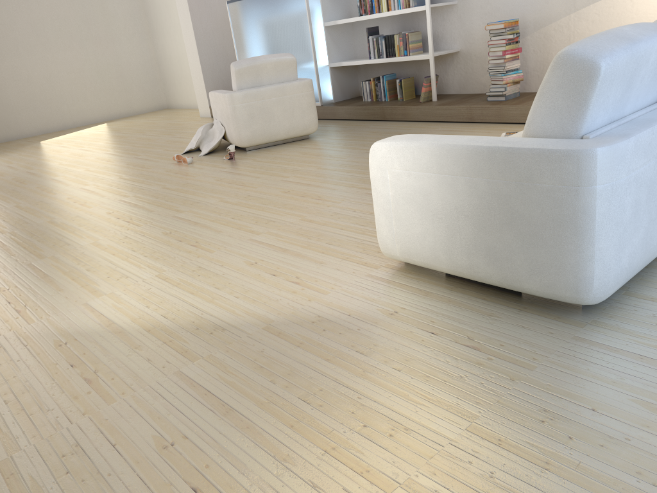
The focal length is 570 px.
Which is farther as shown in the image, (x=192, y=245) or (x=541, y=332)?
(x=192, y=245)

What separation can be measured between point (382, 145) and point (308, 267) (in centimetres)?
70

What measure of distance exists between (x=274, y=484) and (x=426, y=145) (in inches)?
48.1

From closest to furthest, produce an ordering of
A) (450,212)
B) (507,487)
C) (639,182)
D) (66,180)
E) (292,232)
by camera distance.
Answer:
(507,487) < (639,182) < (450,212) < (292,232) < (66,180)

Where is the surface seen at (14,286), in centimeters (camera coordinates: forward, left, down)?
(288, 159, 20)

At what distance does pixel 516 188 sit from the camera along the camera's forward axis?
70.5 inches

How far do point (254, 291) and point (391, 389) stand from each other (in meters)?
0.95

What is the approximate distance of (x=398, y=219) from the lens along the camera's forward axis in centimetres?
223

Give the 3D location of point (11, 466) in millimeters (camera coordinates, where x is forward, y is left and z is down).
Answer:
(1543, 860, 596)

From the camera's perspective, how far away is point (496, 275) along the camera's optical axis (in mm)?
1964

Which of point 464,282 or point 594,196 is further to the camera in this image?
point 464,282

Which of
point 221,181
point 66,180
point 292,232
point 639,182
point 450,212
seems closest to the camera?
point 639,182

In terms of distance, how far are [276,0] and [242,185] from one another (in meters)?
3.63

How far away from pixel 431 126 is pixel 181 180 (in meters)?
2.41

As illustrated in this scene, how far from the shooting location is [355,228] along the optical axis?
9.82ft

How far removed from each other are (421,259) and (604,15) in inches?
152

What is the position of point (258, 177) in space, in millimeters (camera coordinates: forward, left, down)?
(4447, 544, -539)

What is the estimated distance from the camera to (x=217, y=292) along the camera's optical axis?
8.05 ft

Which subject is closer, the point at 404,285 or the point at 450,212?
the point at 450,212

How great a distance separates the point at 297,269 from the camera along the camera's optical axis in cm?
257

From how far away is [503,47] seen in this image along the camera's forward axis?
5.16 metres

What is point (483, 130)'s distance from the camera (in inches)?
195

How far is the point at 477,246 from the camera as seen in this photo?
6.48ft
